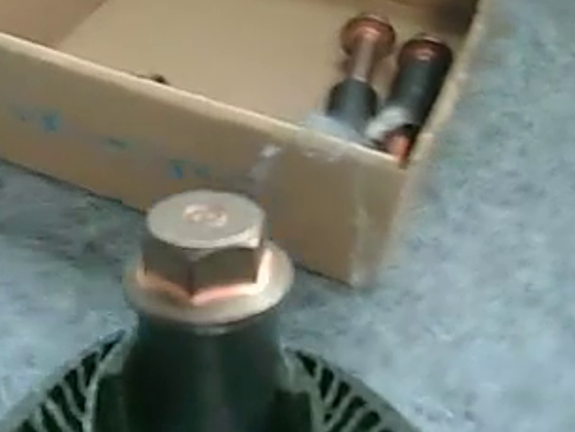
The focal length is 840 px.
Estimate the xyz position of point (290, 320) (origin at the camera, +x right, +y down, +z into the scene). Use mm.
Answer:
(1, 29, 237)

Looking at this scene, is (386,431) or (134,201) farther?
(134,201)

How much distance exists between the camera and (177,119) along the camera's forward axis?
0.22 metres

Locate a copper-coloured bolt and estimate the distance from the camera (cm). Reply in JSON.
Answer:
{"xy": [213, 262], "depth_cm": 9.7}

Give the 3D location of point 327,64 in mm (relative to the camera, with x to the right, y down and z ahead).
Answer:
(15, -57, 315)

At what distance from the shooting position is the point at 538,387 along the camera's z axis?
225 millimetres

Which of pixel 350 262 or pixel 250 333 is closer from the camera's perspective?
pixel 250 333

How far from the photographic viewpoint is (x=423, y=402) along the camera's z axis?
0.22 m

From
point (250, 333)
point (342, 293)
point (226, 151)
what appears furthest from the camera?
point (342, 293)

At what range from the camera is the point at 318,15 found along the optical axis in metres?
0.34

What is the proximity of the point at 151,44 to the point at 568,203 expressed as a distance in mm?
162

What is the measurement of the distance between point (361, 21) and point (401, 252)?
9.3cm

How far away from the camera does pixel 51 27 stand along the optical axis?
1.018 ft

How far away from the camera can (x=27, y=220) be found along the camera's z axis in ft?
0.85

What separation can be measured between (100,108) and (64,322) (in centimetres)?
6.0

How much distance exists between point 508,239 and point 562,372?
0.05 meters

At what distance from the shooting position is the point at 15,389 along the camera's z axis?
8.66 inches

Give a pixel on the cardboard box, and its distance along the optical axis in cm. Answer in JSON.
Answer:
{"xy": [111, 128], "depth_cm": 23.8}

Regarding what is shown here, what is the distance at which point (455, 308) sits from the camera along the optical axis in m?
0.24
